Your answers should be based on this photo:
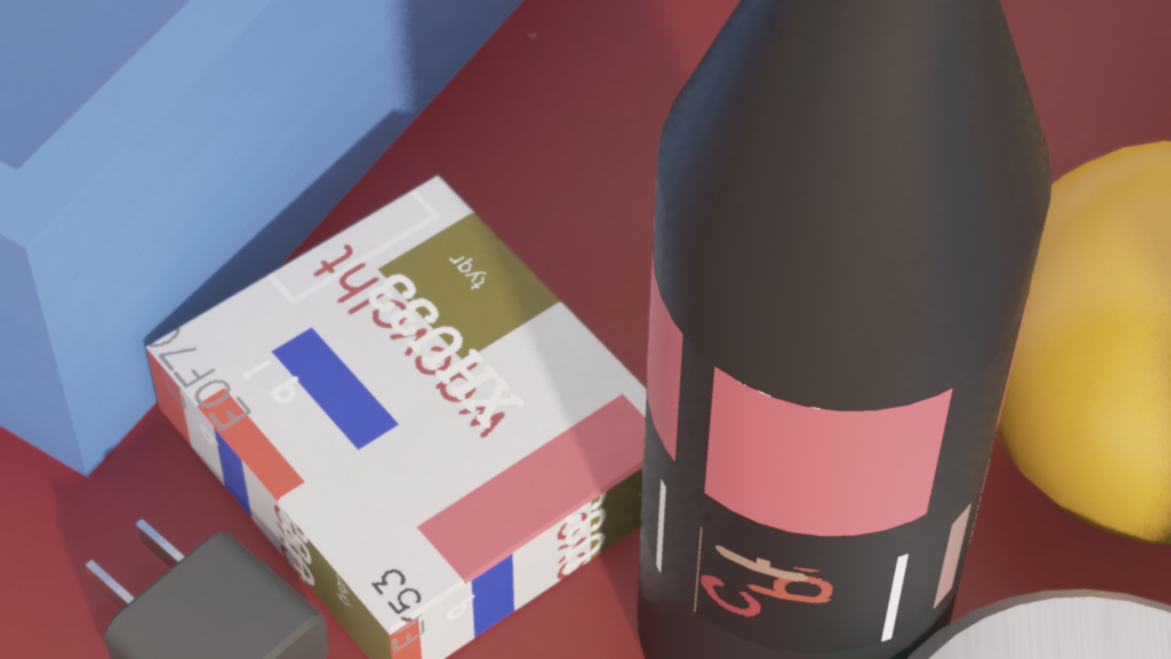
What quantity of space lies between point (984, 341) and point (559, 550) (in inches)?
5.19

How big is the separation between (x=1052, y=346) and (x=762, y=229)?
11.9 centimetres

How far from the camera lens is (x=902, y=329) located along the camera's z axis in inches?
15.06

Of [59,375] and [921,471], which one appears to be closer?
[921,471]

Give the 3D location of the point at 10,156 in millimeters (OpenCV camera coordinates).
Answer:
(-126, -38, 573)

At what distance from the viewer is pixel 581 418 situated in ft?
1.67

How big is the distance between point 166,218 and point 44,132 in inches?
3.27

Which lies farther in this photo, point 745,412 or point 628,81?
point 628,81

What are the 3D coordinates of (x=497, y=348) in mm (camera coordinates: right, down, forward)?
(-18, 4, 519)

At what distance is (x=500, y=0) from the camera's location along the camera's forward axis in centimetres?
59.5

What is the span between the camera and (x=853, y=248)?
37.3 cm

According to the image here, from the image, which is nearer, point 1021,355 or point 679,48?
point 1021,355

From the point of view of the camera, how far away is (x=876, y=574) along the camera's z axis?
44.0 centimetres

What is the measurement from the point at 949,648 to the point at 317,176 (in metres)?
0.18

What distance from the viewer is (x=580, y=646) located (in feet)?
1.66

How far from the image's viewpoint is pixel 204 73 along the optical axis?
0.49 m

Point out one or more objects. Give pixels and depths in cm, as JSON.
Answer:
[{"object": "box", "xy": [412, 424], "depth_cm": 50.8}]

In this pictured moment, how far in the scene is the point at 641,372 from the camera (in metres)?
0.54
